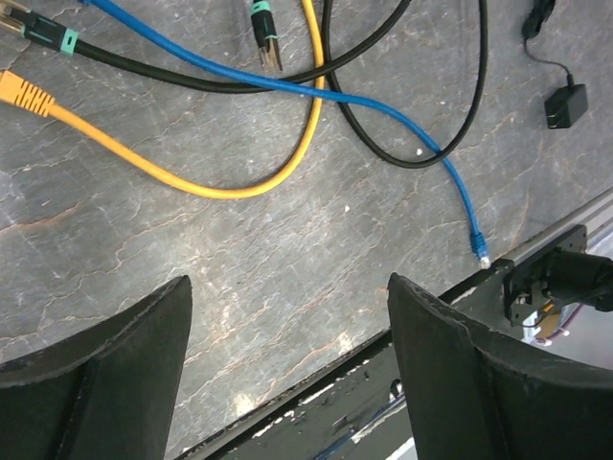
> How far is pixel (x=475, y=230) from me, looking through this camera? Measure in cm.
About 43.8 cm
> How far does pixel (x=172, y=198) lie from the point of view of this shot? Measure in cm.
About 25.8 cm
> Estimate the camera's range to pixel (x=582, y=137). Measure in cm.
About 57.1 cm
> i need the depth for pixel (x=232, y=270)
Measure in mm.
About 289 mm
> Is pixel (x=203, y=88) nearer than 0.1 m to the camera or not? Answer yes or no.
No
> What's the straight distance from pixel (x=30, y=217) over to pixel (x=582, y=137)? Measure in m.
About 0.643 m
